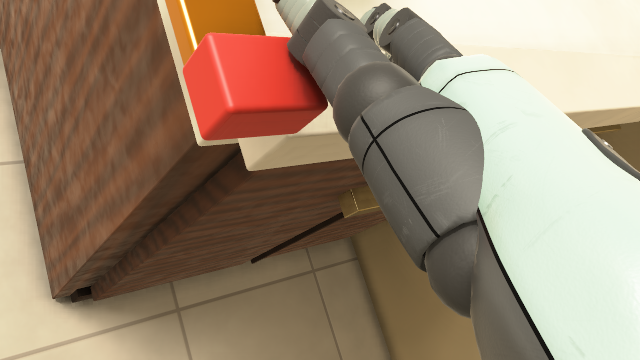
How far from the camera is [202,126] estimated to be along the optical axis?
0.15m

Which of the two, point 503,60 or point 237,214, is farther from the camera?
point 237,214

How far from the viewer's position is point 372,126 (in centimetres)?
11.4

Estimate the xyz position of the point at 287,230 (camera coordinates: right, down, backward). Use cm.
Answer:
(-5.2, 8.0, -83.4)

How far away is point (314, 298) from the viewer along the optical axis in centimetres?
125.7

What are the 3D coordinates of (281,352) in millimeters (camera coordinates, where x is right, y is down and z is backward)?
(-85, 381, -1160)

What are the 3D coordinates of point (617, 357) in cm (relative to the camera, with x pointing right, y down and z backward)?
(3.8, 2.3, -6.7)

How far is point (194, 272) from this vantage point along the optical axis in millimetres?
978

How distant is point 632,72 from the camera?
44.7cm

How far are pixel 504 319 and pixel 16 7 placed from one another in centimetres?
101.8

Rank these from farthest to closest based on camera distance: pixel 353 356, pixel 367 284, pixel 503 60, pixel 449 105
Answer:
pixel 367 284
pixel 353 356
pixel 503 60
pixel 449 105

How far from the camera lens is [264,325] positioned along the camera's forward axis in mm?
1161

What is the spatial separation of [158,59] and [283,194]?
0.19m

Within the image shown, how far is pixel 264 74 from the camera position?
144 mm

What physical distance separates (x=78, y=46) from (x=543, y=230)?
2.171ft

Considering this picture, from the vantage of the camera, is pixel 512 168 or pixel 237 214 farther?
pixel 237 214

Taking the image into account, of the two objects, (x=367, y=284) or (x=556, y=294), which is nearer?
(x=556, y=294)

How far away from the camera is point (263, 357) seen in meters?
1.13

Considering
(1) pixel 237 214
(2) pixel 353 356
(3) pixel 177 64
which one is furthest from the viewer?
(2) pixel 353 356

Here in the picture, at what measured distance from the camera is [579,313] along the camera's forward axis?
72mm

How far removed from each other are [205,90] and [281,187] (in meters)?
0.39

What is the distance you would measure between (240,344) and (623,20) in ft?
2.98
